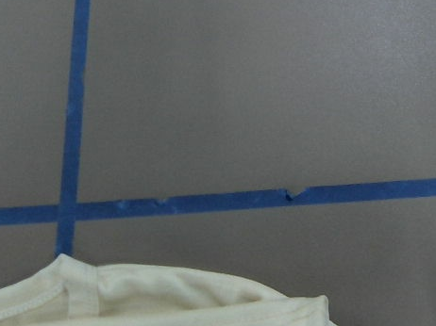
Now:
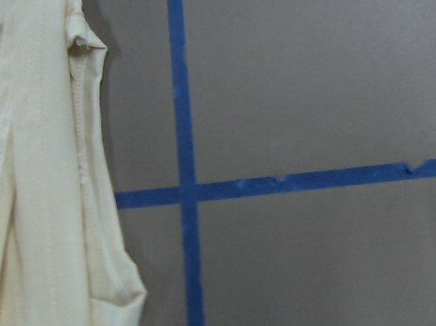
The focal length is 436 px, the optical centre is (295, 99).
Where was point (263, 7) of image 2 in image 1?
[166, 32]
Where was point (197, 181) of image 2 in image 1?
[78, 200]
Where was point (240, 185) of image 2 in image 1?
[121, 205]
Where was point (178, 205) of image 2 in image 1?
[55, 224]
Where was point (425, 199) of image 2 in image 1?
[303, 226]
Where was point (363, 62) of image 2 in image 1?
[256, 90]
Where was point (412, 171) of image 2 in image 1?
[293, 197]
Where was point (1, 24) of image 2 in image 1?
out of view
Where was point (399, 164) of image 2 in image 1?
[281, 190]
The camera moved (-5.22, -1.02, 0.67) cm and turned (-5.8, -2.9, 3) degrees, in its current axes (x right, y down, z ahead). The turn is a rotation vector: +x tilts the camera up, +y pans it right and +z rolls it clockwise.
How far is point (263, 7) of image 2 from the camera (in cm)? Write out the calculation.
In image 1: (166, 32)
Lens distortion: small
With the camera's turn undone = (166, 32) rotated by (5.8, 2.9, -3) degrees = (183, -6)
Disparity in x = 183 − 263 = -80 px
Pixels from centre = 183 − 295 = -112 px
Depth = (focal length × move right − pixels from centre × move ahead) ÷ disparity = (436 × (-5.22) − (-112) × 0.67) ÷ (-80) = (-2275.92 − (-75.04)) ÷ (-80) = -2200.88 ÷ (-80) = 27.5 cm
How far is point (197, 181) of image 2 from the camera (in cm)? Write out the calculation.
In image 1: (78, 200)
Lens distortion: small
With the camera's turn undone = (78, 200) rotated by (5.8, 2.9, -3) degrees = (113, 163)
Disparity in x = 113 − 197 = -84 px
Pixels from centre = 113 − 295 = -182 px
Depth = (focal length × move right − pixels from centre × move ahead) ÷ disparity = (436 × (-5.22) − (-182) × 0.67) ÷ (-84) = (-2275.92 − (-121.94)) ÷ (-84) = -2153.98 ÷ (-84) = 25.6 cm
